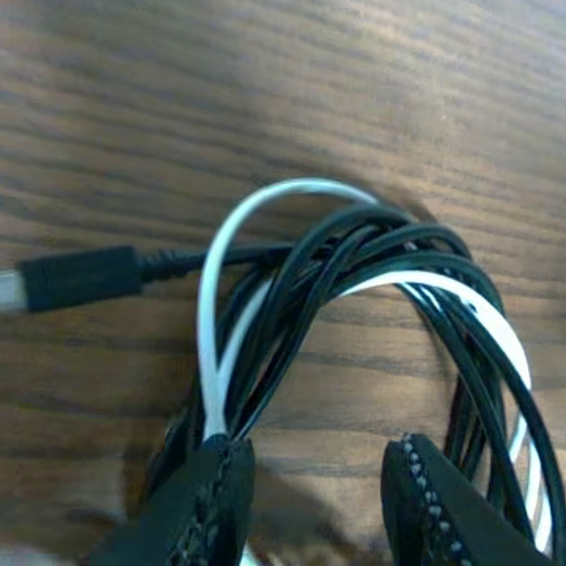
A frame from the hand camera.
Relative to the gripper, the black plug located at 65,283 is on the left.
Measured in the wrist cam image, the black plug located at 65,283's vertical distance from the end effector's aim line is 23 millimetres up.
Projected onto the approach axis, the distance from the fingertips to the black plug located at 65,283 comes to 29 millimetres.
